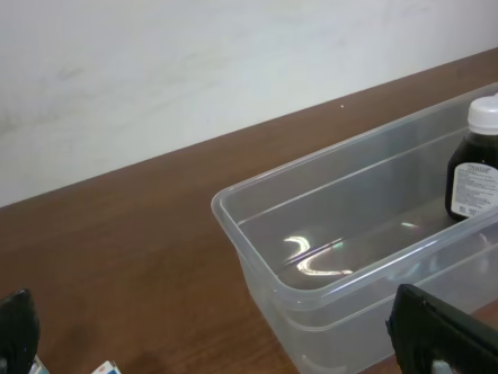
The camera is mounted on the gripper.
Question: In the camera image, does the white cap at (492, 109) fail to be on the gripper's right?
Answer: No.

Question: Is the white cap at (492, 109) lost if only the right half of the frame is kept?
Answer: No.

